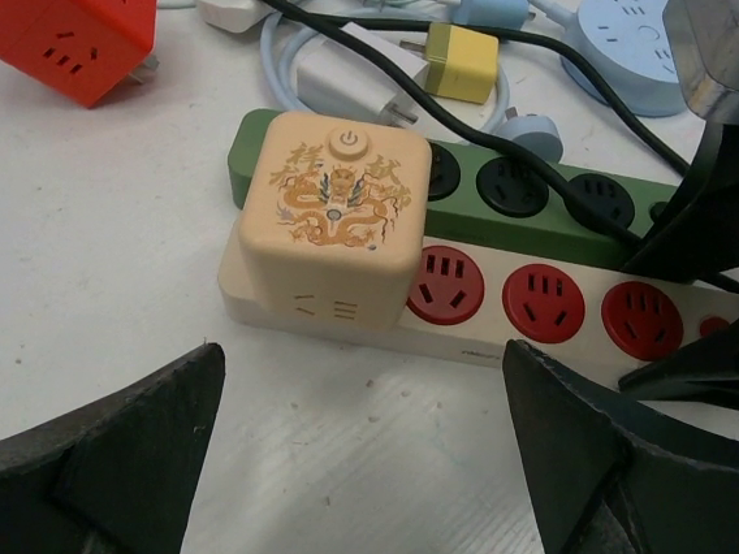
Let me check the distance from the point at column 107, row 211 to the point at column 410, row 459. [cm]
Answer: Just about 18.4 centimetres.
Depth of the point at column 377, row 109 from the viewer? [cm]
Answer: The depth is 26.9 centimetres.
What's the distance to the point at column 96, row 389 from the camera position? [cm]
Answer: Around 21.0 centimetres.
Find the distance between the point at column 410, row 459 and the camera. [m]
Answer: I'd say 0.207 metres.
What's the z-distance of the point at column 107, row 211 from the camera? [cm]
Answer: Approximately 25.1 centimetres.
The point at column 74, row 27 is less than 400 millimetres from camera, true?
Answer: Yes.
